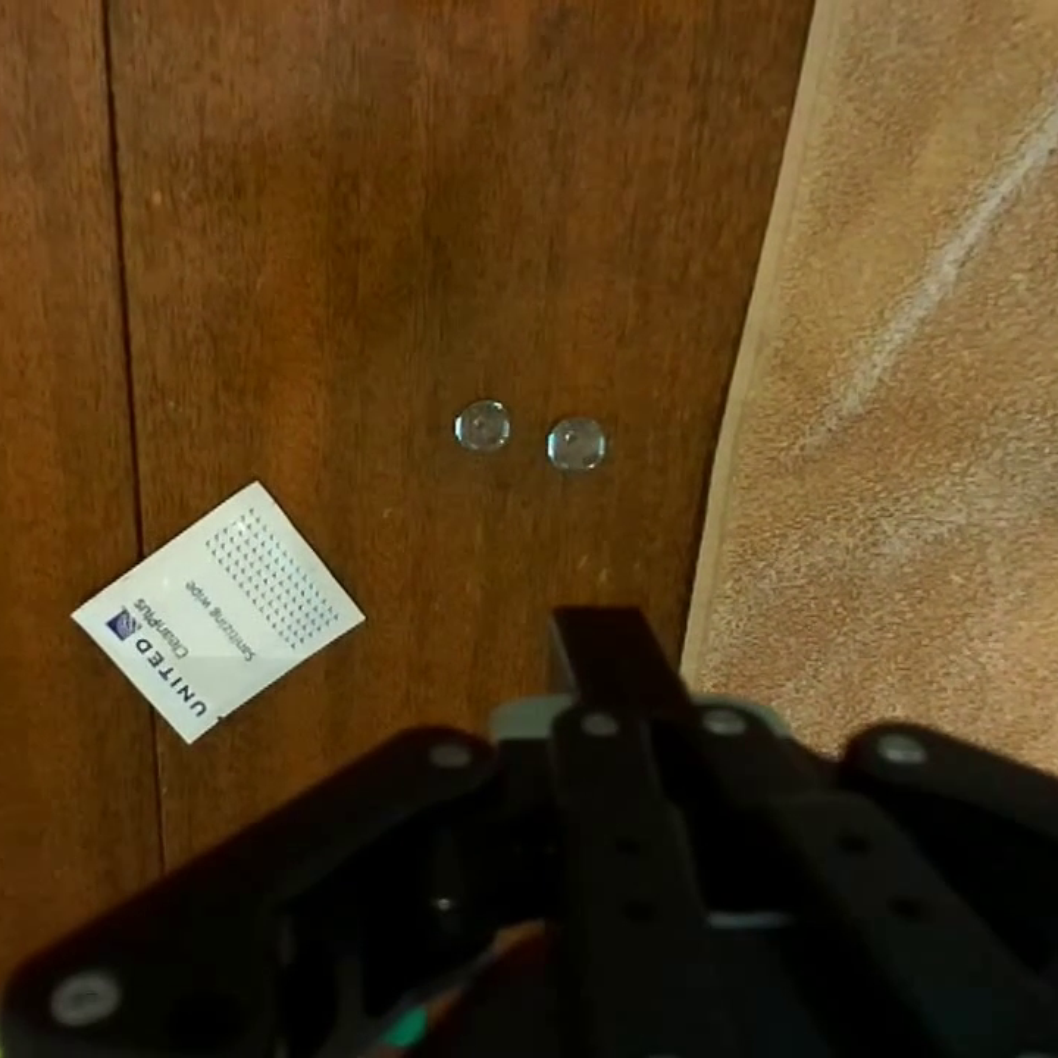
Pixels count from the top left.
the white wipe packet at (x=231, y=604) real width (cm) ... 7.9
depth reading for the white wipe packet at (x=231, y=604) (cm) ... 37.5
